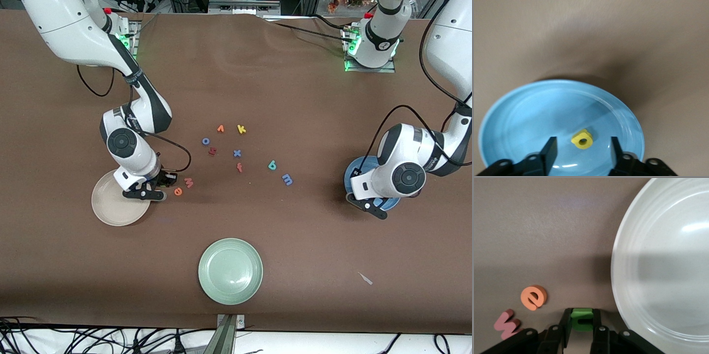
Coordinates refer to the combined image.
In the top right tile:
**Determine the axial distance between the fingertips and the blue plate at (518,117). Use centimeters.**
Approx. 1.3 cm.

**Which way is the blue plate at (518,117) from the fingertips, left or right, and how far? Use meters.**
0.082 m to the left, roughly.

